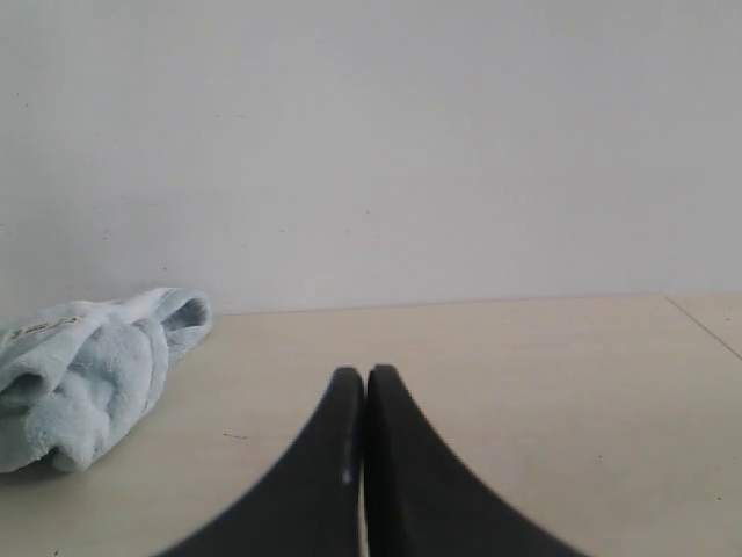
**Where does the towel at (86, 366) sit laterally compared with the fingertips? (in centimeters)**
Best guess: 21.5 centimeters to the left.

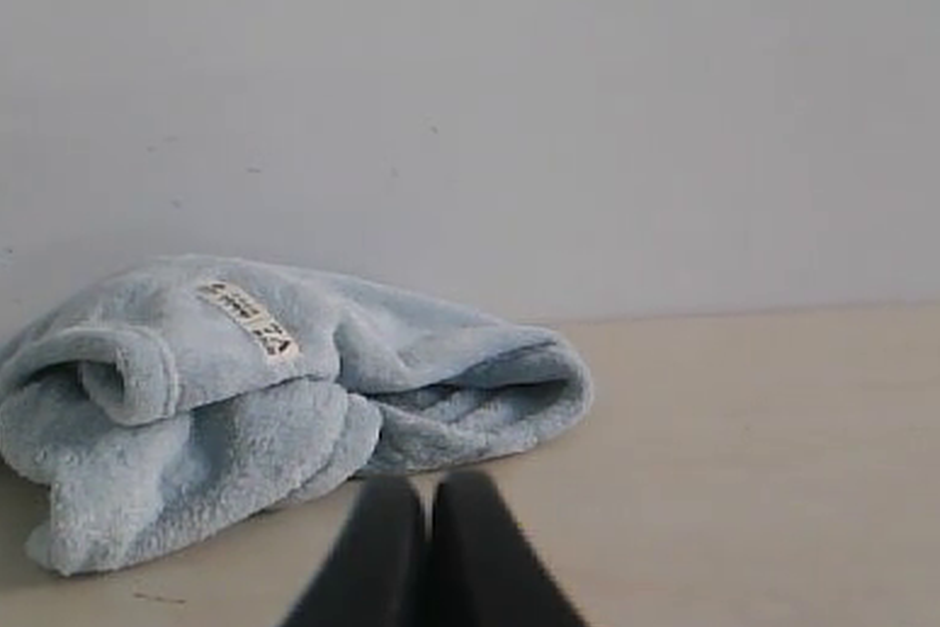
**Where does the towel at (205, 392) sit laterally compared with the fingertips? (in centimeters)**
Best guess: 8.8 centimeters to the left.

